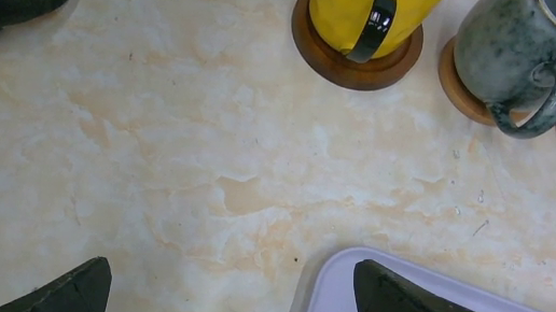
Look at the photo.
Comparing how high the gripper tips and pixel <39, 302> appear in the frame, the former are higher.
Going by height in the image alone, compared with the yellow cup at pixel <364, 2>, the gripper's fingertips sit lower.
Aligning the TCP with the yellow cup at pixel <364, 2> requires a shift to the right.
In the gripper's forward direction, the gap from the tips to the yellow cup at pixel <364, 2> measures 0.20 m.
